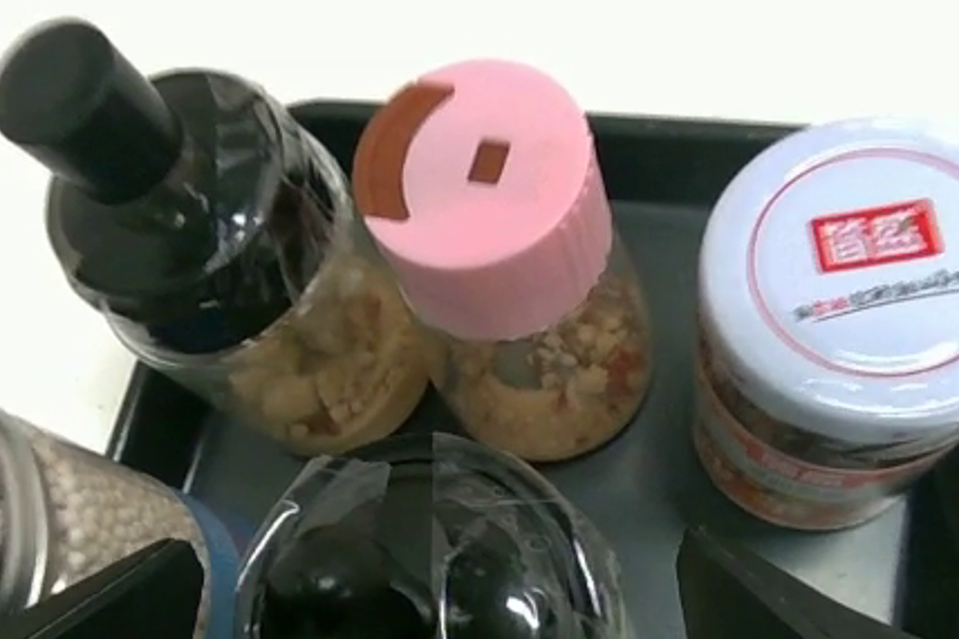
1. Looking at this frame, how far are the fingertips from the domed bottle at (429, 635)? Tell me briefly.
Approximately 0.022 meters.
